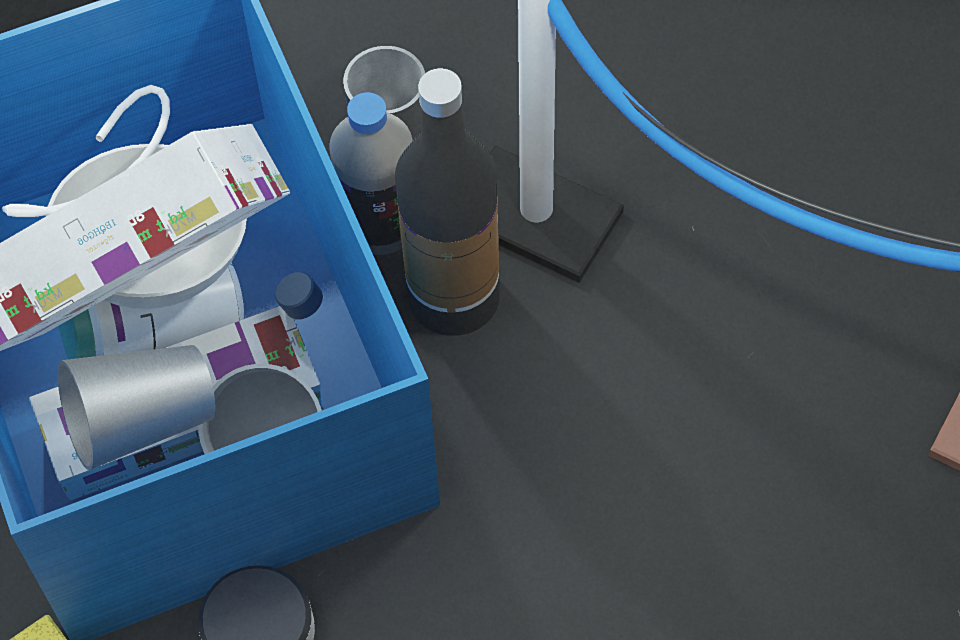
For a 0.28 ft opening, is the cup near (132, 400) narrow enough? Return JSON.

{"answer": true}

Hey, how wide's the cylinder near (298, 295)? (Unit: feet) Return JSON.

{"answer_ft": 0.1}

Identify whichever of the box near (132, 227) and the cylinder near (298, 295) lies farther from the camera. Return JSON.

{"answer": "cylinder"}

